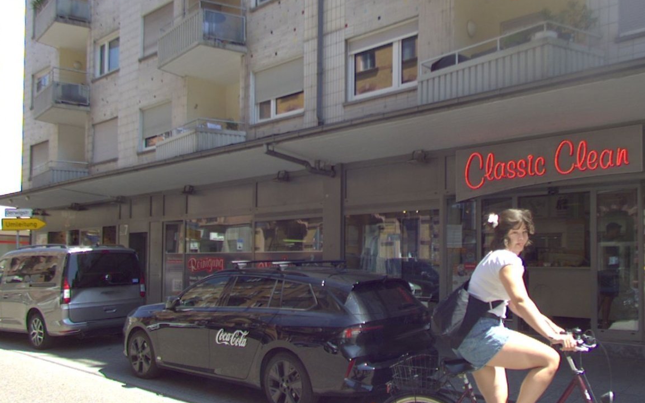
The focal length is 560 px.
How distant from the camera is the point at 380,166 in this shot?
445 inches

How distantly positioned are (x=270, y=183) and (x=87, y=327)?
18.2ft

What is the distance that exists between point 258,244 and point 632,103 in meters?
8.46

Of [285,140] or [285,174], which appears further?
[285,174]

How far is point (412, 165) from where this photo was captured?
1079cm

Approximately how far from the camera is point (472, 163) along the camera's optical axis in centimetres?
987

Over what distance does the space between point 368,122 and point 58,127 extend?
50.2ft

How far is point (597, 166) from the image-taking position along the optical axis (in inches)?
333

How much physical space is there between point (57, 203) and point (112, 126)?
406cm

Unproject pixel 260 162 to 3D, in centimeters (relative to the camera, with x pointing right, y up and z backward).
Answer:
(-135, 81, -1221)

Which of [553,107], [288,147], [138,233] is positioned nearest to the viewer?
[553,107]

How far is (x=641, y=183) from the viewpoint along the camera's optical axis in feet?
28.2

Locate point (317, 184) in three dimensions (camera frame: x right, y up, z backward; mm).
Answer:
(-116, 361, -12342)

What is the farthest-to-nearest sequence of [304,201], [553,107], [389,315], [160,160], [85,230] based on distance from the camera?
[85,230]
[160,160]
[304,201]
[553,107]
[389,315]

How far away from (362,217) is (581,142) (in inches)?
183

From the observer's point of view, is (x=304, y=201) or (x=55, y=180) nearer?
(x=304, y=201)

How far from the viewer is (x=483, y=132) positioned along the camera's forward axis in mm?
9281

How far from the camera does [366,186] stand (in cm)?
1143

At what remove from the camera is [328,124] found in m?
9.67

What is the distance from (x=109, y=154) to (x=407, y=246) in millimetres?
11255

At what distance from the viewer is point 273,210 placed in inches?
519

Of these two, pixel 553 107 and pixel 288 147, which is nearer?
pixel 553 107

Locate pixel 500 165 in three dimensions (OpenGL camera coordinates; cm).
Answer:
(300, 58, -950)
